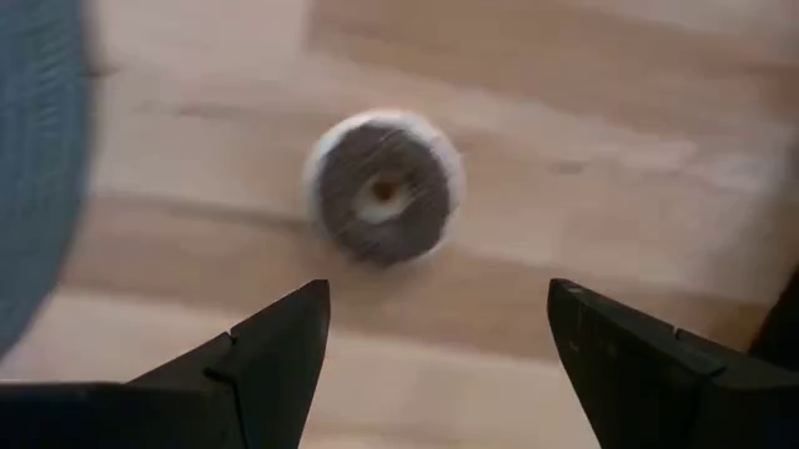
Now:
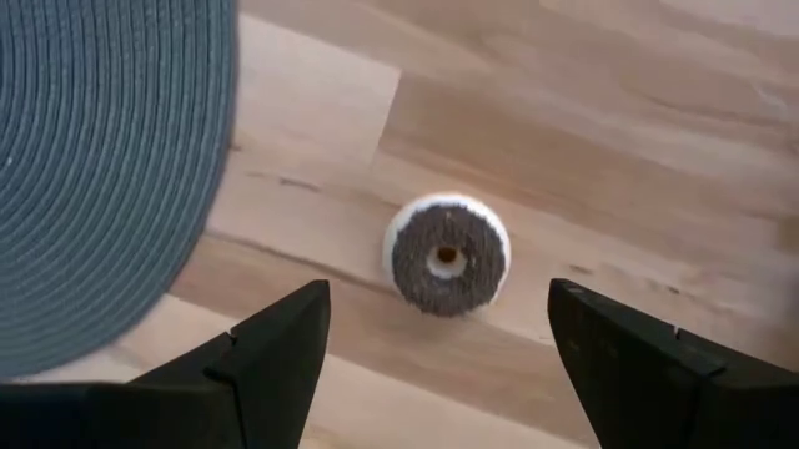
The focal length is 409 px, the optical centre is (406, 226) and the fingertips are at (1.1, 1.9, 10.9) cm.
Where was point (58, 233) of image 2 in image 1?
out of view
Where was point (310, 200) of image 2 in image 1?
[214, 133]
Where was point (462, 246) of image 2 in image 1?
[404, 180]
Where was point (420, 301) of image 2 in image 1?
[355, 245]
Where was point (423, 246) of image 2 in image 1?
[354, 182]
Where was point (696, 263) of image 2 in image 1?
[693, 139]
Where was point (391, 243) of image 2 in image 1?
[313, 180]
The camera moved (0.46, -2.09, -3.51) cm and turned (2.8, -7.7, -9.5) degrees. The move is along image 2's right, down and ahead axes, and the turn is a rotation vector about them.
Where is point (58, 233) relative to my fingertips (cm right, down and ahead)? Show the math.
Same point in image 1: out of view, so can't triangulate
Depth by eye ≈ 19.2 cm
Right of the camera ≈ -16.6 cm
Down from the camera ≈ 0.4 cm
Offset = (right, down, depth) − fingertips = (-16.6, 0.4, 19.2) − (1.1, 1.9, 10.9) = (-17.7, -1.5, 8.3) cm
Between the fingers? no
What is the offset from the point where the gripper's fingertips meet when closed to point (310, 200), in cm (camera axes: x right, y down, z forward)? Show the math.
Same point in image 1: (214, 133)
Lens distortion: small
Without the rotation = (214, 133) rotated by (-2.8, 7.7, 9.5) degrees = (294, 134)
Disparity in y = 134 − 200 = -66 px
Pixels from centre = 134 − 226 = -92 px
Depth = (focal length × move down − pixels from centre × move ahead) / disparity = (409 × (-2.09) − (-92) × (-3.51)) / (-66) = (-854.81 − 322.92) / (-66) = -1177.73 / (-66) = 17.8 cm
Right of the camera = (x − centre x) × depth / focal length = (310 − 406) × 17.8 / 409 = -4.2 cm
Down from the camera = (y − centre y) × depth / focal length = (200 − 226) × 17.8 / 409 = -1.1 cm
Offset = (right, down, depth) − fingertips = (-4.2, -1.1, 17.8) − (1.1, 1.9, 10.9) = (-5.3, -3.0, 6.9) cm
Between the fingers? no
